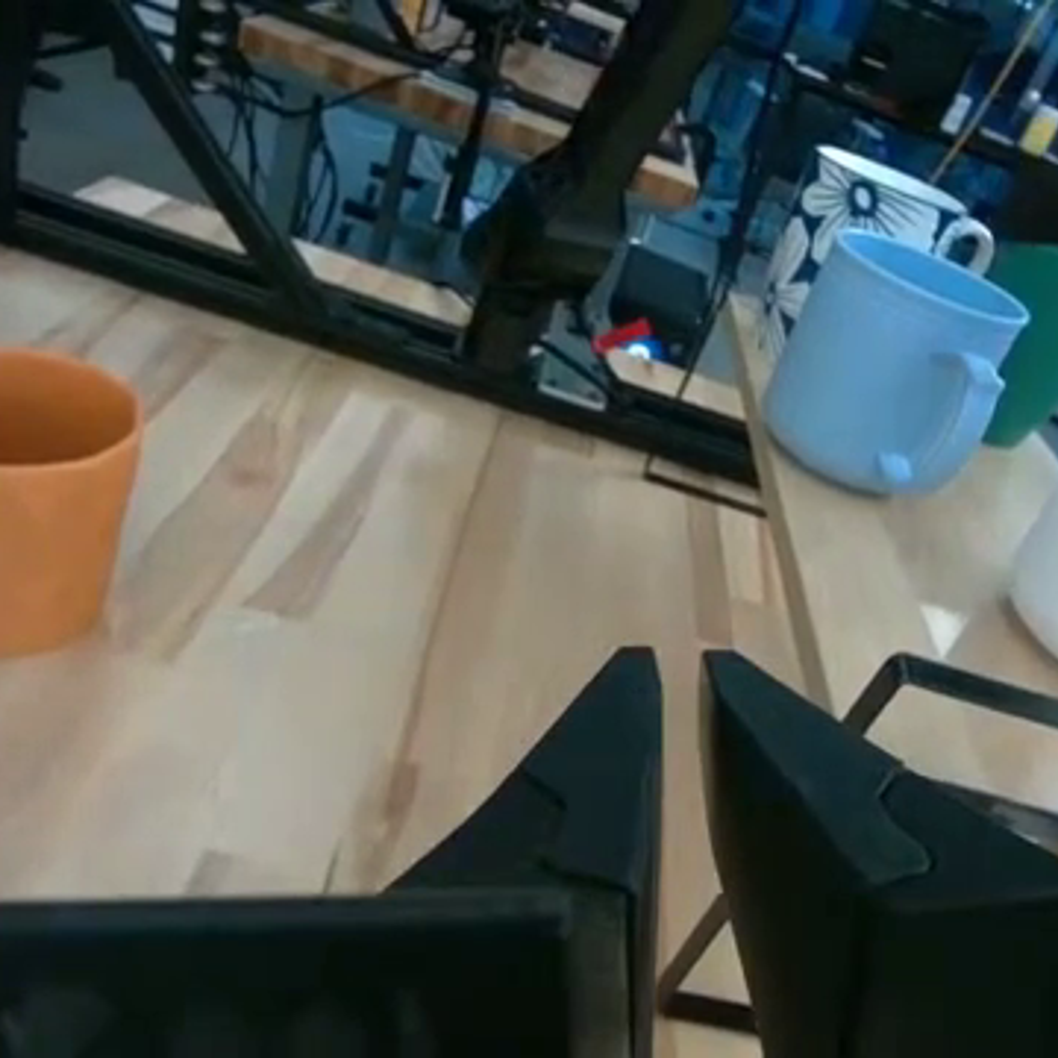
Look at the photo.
the light blue cup width across (mm) ... 87
